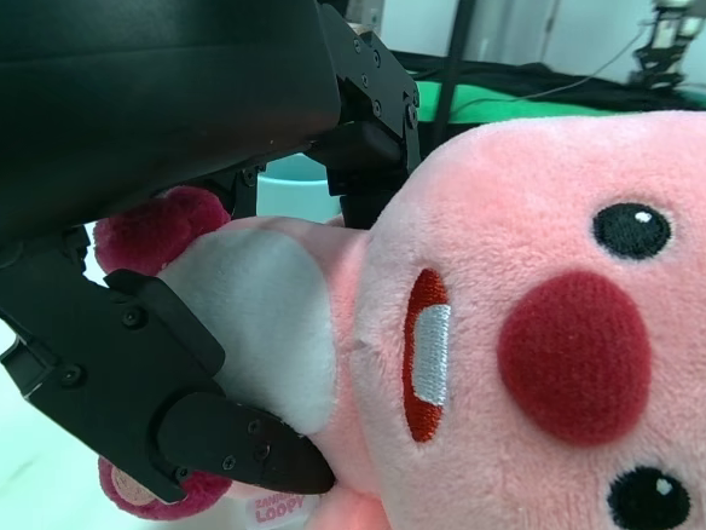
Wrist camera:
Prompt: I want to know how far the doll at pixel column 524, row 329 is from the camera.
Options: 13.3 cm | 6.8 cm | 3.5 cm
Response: 6.8 cm

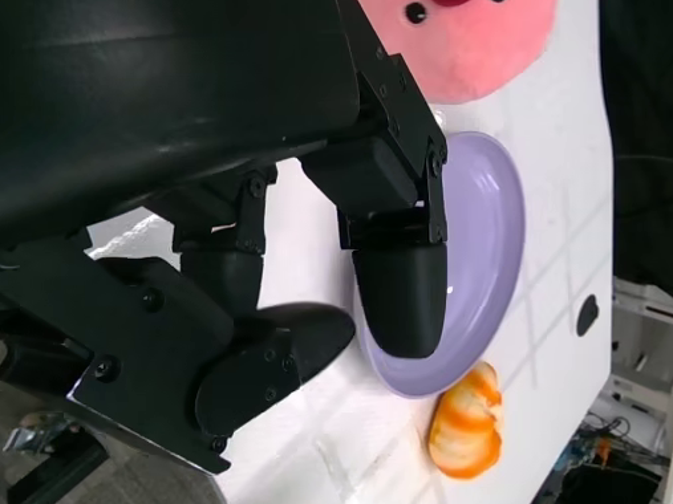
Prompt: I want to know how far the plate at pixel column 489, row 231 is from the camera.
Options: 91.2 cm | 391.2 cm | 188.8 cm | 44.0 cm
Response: 44.0 cm

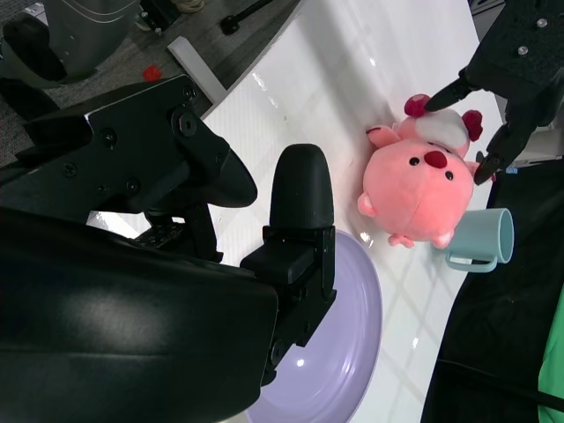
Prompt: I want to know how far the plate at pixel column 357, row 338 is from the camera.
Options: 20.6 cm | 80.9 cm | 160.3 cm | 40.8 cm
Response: 40.8 cm

